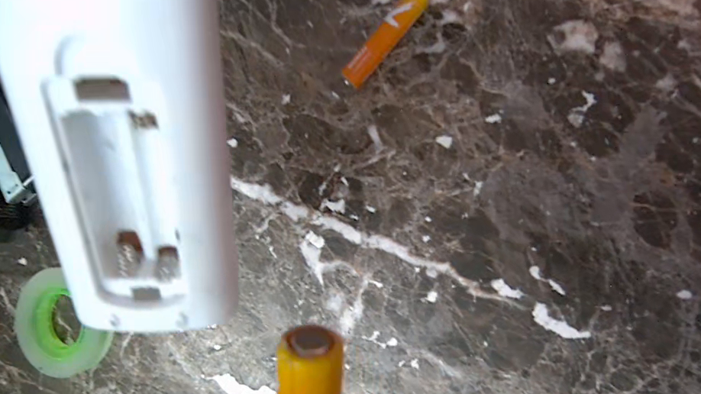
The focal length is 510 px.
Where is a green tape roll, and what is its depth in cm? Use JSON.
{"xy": [58, 356], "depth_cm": 25.7}
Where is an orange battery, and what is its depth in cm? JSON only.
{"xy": [409, 6], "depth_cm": 20.4}
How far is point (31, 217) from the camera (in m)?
0.271
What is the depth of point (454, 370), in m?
0.210
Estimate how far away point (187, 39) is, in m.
0.107
